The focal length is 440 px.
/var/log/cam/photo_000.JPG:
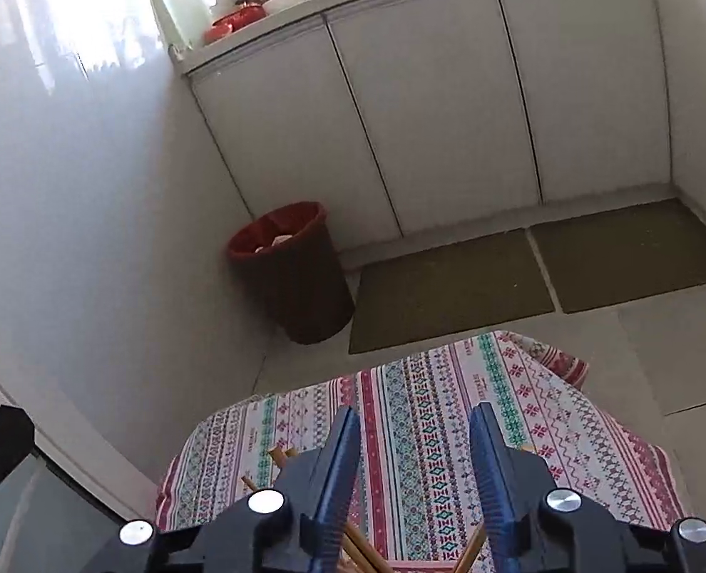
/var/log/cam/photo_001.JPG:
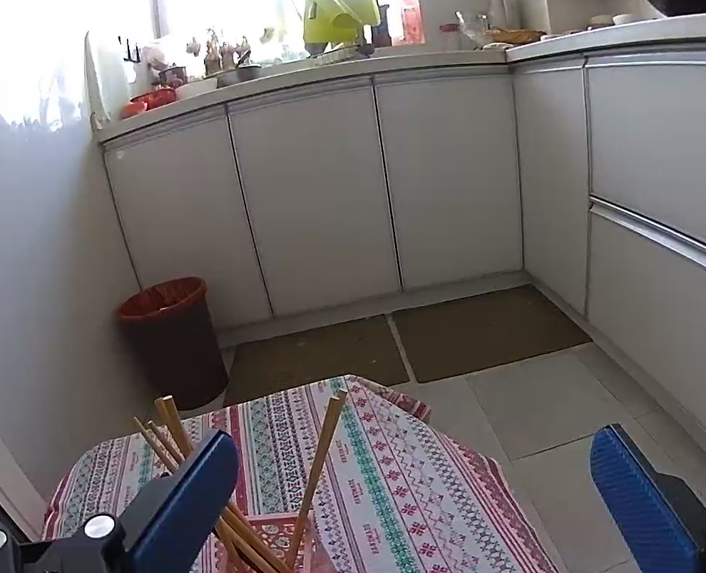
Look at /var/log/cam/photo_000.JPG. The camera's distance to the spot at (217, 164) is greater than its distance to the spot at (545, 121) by 6.4 inches.
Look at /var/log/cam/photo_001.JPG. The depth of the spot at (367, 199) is 49.7 inches.
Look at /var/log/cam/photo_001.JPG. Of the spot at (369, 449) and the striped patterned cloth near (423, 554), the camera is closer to the striped patterned cloth near (423, 554).
